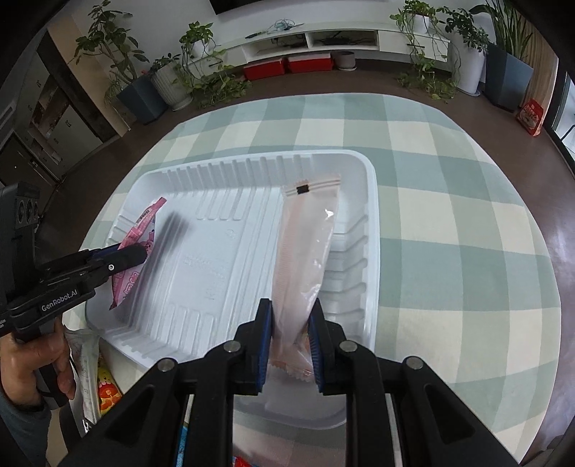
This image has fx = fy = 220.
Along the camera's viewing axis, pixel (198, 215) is 21 centimeters out.
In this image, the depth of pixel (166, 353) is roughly 15 centimeters.
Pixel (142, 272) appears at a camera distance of 20 centimeters.
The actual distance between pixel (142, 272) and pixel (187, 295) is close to 8 centimeters.
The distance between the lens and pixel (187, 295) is 17 centimeters.
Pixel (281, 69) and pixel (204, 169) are 202 centimeters apart.
